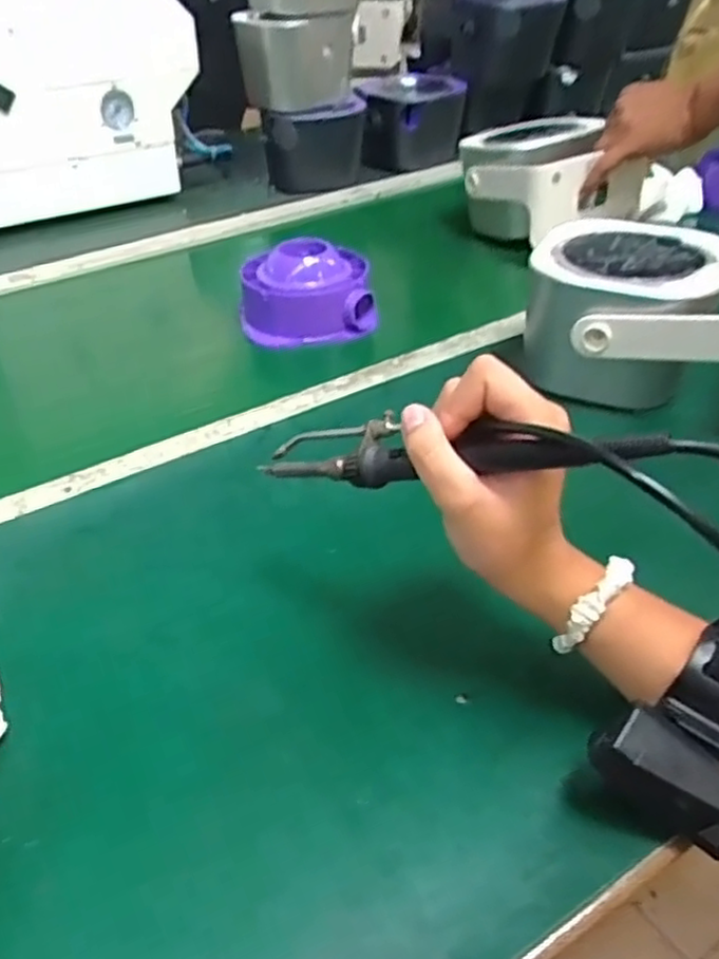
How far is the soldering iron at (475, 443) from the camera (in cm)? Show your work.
Edge pixels: (271, 476), (666, 437)
Actual size parallel to the image plane ≈ 18.4 cm
Apparent size = √((666 - 271)² + (476 - 437)²) = 397 px
Focal length ≈ 720 px
Depth = focal length × actual size / apparent size = 720 × 18.4 / 397 = 33.4 cm
